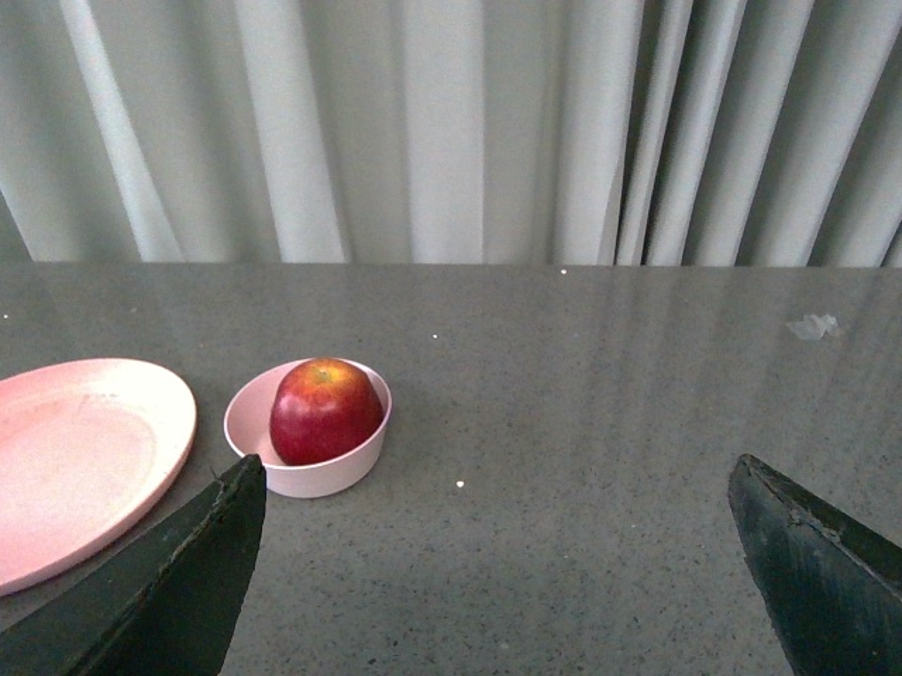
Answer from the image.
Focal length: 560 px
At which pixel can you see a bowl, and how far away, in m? column 313, row 473, 0.367 m
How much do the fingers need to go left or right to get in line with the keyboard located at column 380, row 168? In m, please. Can't see any keyboard
